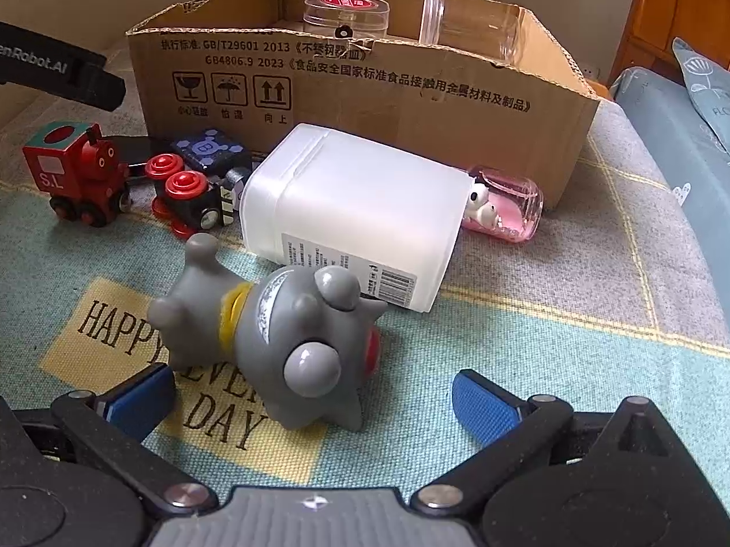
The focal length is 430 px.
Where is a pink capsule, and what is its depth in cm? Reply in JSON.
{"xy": [502, 210], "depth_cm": 19.1}
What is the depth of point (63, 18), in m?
0.322
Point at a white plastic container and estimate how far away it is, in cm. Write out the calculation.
Position in the image: (352, 216)
Endpoints: (251, 175), (453, 246)
Span in the image = sqrt((453 - 251)^2 + (246 - 175)^2) = 214 px
Real span ≈ 8.1 cm
Depth = focal length * real span / span in the image = 430 * 8.1 / 214 = 16.3 cm
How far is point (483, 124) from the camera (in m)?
0.190
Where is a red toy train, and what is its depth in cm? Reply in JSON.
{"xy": [79, 172], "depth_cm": 18.3}
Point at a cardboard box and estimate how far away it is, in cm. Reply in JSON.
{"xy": [363, 77], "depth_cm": 18.9}
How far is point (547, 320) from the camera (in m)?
0.173
